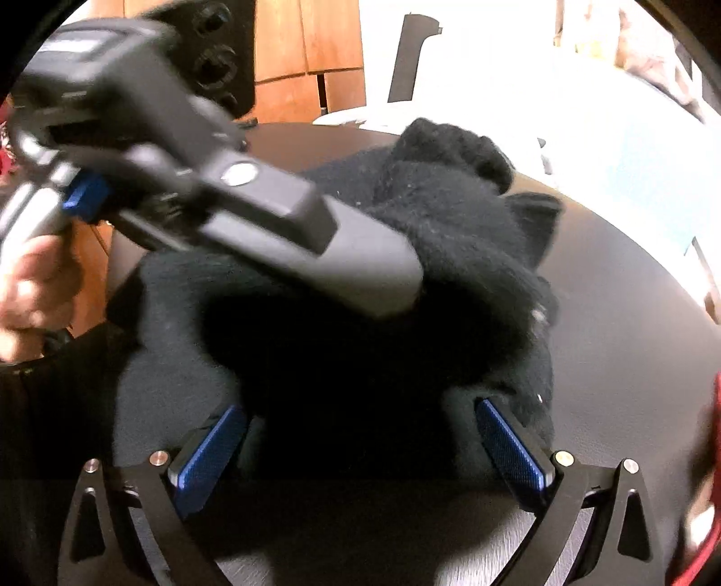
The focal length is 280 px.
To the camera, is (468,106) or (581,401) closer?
(581,401)

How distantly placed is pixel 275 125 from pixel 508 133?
2.257 ft

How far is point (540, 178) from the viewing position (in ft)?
1.901

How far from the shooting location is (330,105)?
44.99 inches

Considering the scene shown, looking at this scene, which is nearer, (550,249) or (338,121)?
(550,249)

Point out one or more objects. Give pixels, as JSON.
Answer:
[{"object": "table", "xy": [631, 315]}, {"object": "black garment", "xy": [450, 217]}, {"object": "wooden cabinet", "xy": [306, 58]}]

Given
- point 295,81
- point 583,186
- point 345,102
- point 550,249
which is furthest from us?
point 345,102

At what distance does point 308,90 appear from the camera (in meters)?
1.006

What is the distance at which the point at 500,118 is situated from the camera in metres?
0.604

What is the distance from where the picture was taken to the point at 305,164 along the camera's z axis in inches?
14.57

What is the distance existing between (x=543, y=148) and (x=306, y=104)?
1078mm

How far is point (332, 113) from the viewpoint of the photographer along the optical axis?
2.418 feet

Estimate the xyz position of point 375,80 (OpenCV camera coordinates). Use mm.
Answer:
(87, -1316, 1136)

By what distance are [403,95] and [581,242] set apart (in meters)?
1.116

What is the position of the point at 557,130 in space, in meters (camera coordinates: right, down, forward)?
(0.601, -0.566, 0.539)

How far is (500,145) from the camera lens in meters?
0.571

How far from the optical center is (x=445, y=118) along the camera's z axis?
0.648 m

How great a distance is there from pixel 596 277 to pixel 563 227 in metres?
0.080
